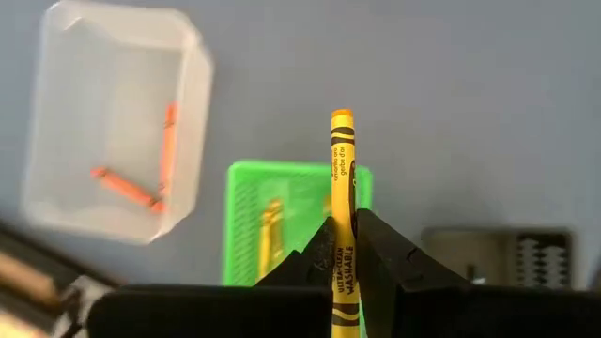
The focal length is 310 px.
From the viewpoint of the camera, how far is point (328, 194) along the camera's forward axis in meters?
0.299

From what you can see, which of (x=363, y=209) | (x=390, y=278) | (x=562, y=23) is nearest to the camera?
(x=390, y=278)

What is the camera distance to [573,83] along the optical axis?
10.90 inches

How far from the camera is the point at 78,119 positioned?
298 mm

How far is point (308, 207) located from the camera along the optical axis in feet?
0.987

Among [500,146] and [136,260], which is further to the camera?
[136,260]

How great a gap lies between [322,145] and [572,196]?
238mm

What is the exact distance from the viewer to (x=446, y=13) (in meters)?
0.284

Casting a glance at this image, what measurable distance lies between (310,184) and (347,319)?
0.210m

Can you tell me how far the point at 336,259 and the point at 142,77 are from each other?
12.05 inches

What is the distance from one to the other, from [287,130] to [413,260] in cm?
24.4

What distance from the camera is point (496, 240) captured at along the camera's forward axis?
0.933 ft

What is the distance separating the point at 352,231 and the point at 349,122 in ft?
0.132

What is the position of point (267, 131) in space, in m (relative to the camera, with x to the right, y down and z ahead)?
(-0.036, -0.040, 0.303)

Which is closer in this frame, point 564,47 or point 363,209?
point 363,209

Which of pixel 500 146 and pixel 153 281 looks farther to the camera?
pixel 153 281

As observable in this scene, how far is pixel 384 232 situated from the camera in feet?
0.277

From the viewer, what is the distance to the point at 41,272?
0.308 m

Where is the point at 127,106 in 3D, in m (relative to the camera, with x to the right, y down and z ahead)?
(-0.182, -0.068, 0.313)

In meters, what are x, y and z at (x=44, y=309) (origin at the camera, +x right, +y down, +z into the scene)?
(-0.263, 0.140, 0.306)

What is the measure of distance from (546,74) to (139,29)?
377 mm

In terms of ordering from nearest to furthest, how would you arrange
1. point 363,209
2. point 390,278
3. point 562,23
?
point 390,278 < point 363,209 < point 562,23

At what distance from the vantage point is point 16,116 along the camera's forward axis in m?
0.325
